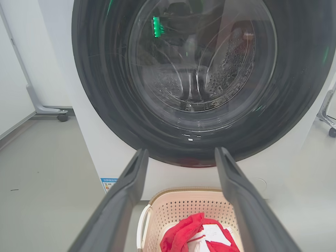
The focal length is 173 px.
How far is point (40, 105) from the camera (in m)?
0.97
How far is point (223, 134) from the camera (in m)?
0.41
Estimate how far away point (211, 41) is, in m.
0.36
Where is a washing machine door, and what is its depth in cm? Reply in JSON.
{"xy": [101, 87], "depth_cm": 33.8}
